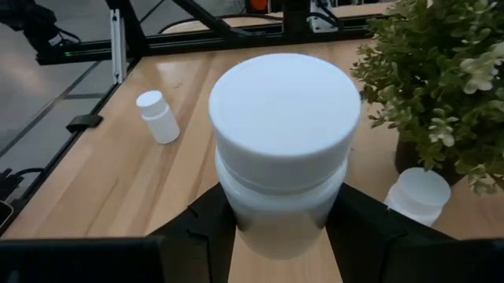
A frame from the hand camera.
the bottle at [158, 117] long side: 3.0 in
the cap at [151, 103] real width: 1.3 in
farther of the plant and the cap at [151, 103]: the cap
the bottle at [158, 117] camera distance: 13.6 in
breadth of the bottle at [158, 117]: 1.4 in
